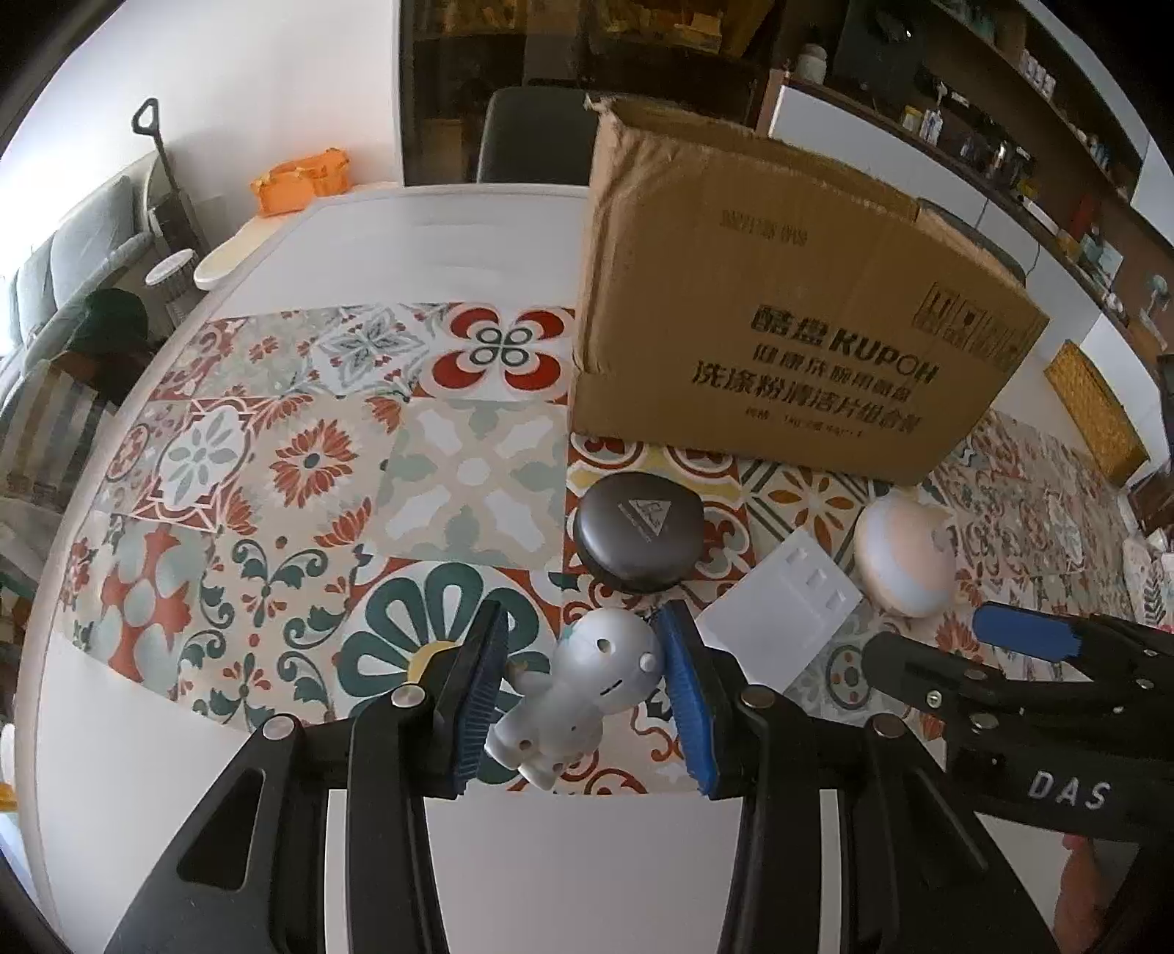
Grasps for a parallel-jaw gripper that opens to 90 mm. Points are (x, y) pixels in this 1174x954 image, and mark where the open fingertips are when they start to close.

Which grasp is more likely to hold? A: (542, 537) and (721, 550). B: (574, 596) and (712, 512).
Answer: A

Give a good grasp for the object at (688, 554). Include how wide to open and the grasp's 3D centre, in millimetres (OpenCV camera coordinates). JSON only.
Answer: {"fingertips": [[556, 508], [714, 576]], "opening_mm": 77, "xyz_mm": [23, 19, 197]}

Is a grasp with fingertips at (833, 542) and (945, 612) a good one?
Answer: Yes

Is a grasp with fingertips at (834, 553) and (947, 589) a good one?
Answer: Yes

